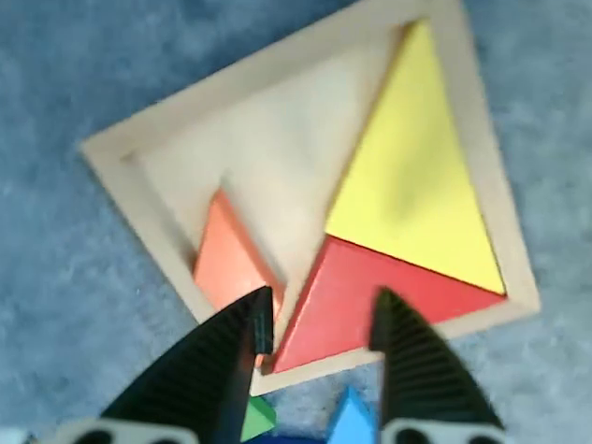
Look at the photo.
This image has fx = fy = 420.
Operator: The surface at [566, 103] — depth? A rough figure will do. Reply in plain English.
Robot: Around 13 centimetres.
Operator: From the partly filled tray near [119, 151], how far is the surface at [382, 312]? A rough figure will do. Reply in plain English.
Robot: Around 10 centimetres.
Operator: between the partly filled tray near [119, 151] and the surface at [561, 36] which is further from camera
Reply in plain English.
Robot: The partly filled tray near [119, 151] is further.
Operator: Is the surface at [560, 172] more than 30 centimetres from where the picture was taken? (Y/N)
Robot: N
